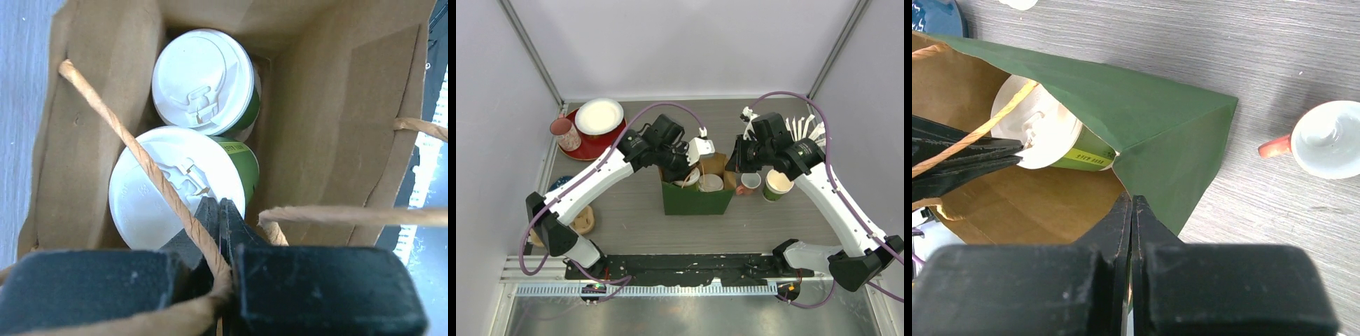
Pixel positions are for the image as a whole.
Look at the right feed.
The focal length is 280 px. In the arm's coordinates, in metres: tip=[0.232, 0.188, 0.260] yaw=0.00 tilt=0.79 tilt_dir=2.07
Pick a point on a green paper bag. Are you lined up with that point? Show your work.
Green paper bag: at (1146, 133)
Spot straight below the gripper: (1215, 149)
Error right in the image: about 0.008 m, ignoring height (the point only appears left of the landing spot because of the viewpoint)
Error up in the image: about 0.037 m
Image right, in the arm's axes = (cos(yaw), sin(yaw)) = (cos(0.00), sin(0.00)) = (1.000, 0.000)
Image up, in the arm's axes = (-sin(yaw), cos(yaw)) = (0.000, 1.000)
Move = error right * image right + error up * image up = 0.008 * (1.000, 0.000) + 0.037 * (0.000, 1.000) = (0.008, 0.037) m
Goal = tip + move = (0.232, 0.188) + (0.008, 0.037) = (0.240, 0.225) m
Length of the move = sqrt(0.008^2 + 0.037^2) = 0.038 m
Lined up (within 0.02 m)? 0.038 >= 0.02, so no
